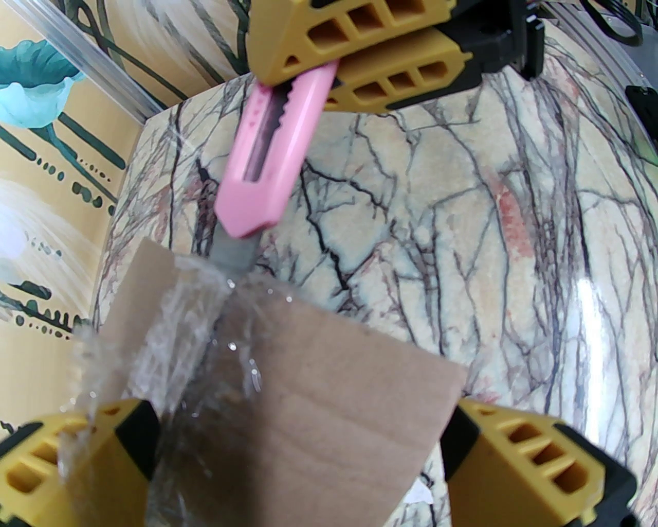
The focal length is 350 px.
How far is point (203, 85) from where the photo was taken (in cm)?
54.1

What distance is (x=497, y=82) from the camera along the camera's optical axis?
279mm

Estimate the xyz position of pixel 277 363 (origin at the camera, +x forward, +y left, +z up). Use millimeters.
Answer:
(97, 6, -32)

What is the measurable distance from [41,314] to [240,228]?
419mm

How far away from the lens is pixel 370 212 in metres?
0.287

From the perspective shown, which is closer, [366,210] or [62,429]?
[62,429]

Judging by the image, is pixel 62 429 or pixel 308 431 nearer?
pixel 62 429

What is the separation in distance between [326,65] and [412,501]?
26.1 cm

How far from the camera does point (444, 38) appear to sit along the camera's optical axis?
0.081m

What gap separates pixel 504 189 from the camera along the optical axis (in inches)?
9.55

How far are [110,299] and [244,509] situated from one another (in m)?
0.383

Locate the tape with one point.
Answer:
(175, 329)

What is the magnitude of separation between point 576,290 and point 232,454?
25.1 cm

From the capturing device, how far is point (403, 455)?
78 millimetres

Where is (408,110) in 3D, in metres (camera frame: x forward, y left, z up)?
(0.312, -0.111, 0.143)

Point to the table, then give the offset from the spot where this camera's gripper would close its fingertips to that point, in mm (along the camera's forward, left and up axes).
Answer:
[437,231], offset (164, -115, 62)

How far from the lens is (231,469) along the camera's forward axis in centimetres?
9.0

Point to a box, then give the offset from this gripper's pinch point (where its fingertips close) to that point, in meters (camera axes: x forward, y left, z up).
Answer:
(318, 411), offset (-0.003, -0.011, 0.001)

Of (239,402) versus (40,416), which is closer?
(239,402)

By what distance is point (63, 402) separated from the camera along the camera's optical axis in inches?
13.67

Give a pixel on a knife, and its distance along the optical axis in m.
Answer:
(267,154), 0.098 m
